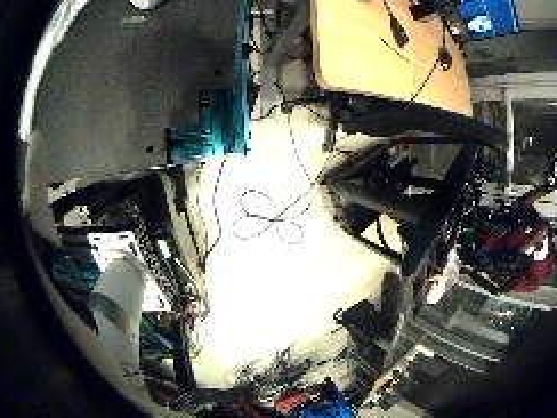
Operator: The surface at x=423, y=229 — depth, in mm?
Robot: 409
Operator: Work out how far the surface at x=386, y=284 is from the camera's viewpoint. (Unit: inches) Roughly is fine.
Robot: 79
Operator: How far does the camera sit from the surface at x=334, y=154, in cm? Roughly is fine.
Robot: 116
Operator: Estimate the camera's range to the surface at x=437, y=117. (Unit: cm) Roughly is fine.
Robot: 28
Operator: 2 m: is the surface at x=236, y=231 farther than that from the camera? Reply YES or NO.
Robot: NO
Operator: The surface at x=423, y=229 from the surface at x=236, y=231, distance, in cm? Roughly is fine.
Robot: 101
